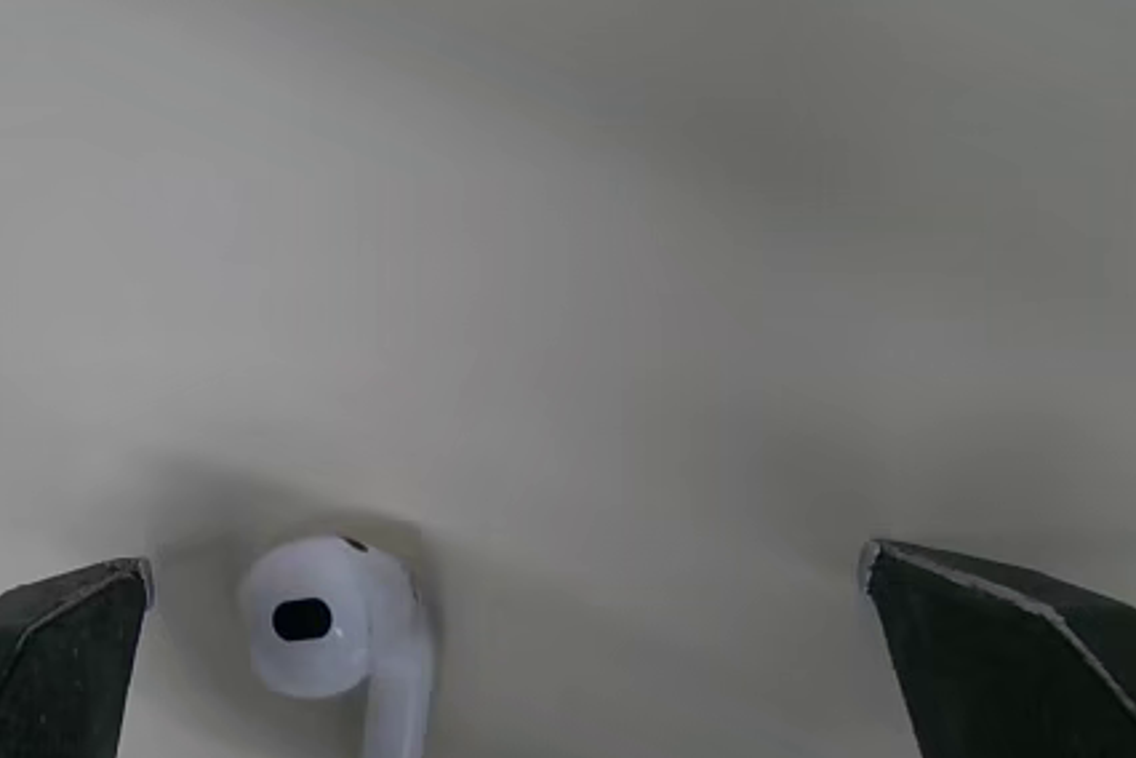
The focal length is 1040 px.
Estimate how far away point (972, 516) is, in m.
0.102
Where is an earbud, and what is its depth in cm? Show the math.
Location: (334, 617)
Edges: (286, 695), (433, 658)
Size in pixels = sqrt((433 - 286)^2 + (695 - 658)^2) = 152 px
True size: about 1.5 cm
Distance = focal length * true size / size in pixels = 1040 * 1.5 / 152 = 10.3 cm
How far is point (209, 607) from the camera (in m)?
0.109
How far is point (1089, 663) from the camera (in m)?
0.069
